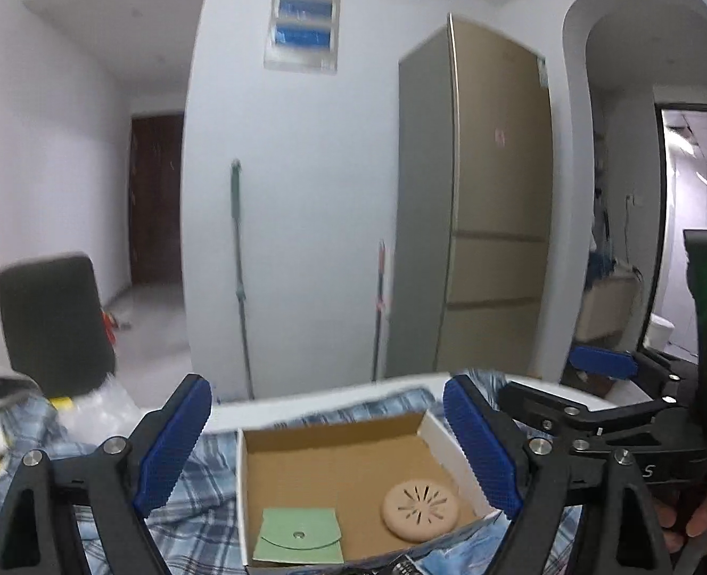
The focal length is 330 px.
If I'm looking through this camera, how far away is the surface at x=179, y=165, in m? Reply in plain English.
I'd say 3.28 m.

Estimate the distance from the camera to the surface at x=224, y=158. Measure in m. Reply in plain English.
Around 1.20 m.

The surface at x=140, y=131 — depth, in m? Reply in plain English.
Somewhere near 3.02 m.

